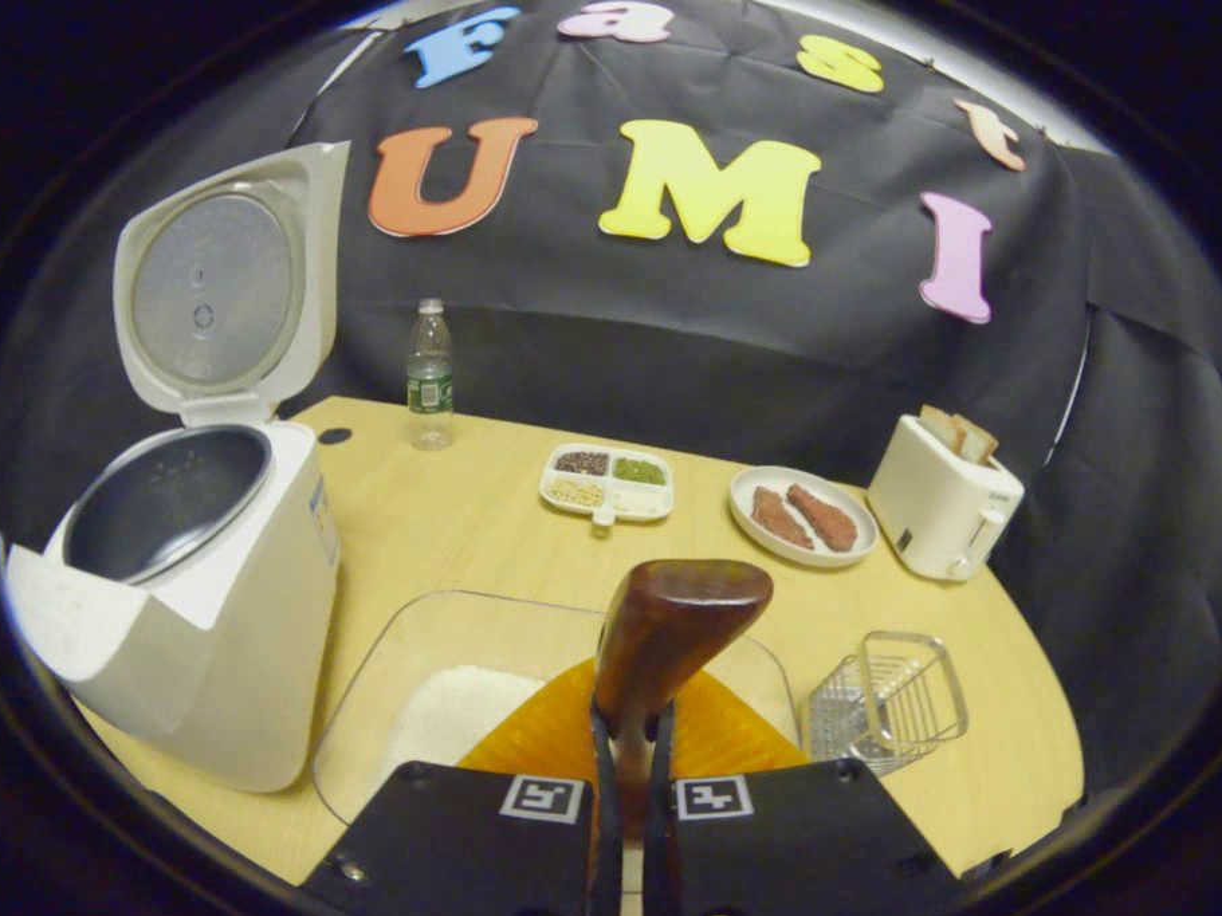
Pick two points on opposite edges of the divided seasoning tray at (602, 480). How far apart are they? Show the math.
Physical size ≈ 16.2 cm
Opposite edges: (540, 478), (674, 493)
Size in pixels = √((674 − 540)² + (493 − 478)²) = 135 px
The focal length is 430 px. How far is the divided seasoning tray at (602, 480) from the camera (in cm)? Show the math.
Distance from the camera = focal length × physical size / size in pixels = 430 × 16.2 / 135 = 51.6 cm
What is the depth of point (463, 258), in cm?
60.6
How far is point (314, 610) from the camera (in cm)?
22.8
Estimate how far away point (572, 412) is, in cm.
73.2
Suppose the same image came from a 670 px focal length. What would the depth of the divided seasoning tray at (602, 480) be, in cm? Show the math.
Distance from the camera = focal length × physical size / size in pixels = 670 × 16.2 / 135 = 80.4 cm
